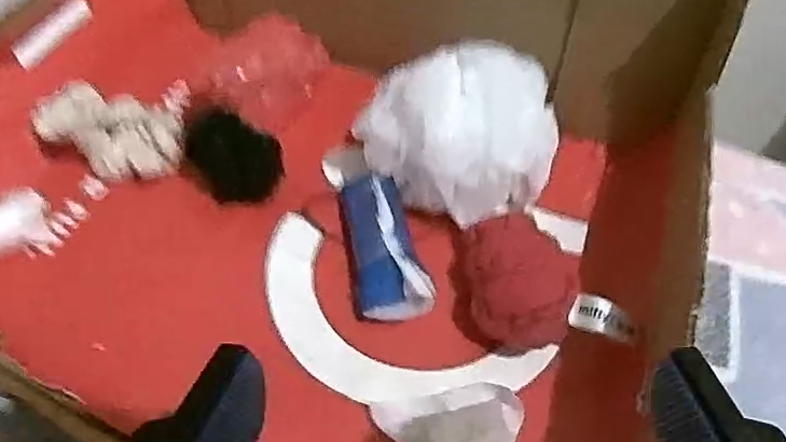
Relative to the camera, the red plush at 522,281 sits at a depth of 258 mm.
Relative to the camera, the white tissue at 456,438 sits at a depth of 220 mm.
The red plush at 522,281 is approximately 46 mm in width.
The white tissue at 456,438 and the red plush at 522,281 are 68 mm apart.
